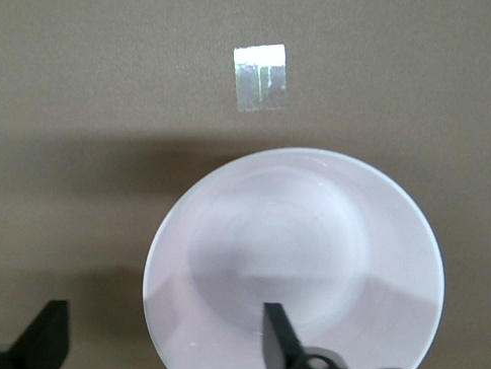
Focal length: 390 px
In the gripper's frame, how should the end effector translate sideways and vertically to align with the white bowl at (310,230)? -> right by 71 mm / up by 27 mm
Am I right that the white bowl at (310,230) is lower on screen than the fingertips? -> no
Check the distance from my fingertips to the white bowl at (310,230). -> 84 mm
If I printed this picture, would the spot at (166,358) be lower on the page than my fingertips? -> yes
